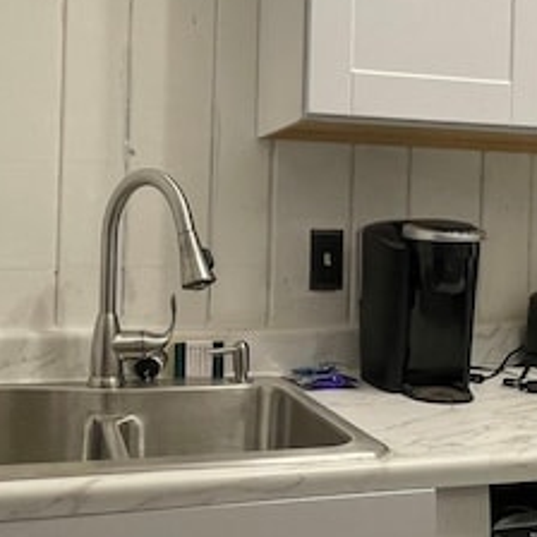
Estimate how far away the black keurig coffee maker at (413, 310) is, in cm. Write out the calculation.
Edge pixels: (422, 219), (422, 401)
True span ≈ 30.9 cm
Span in pixels = 401 − 219 = 182 px
Focal length ≈ 790 px
Depth = focal length × true span / span in pixels = 790 × 30.9 / 182 = 134.1 cm
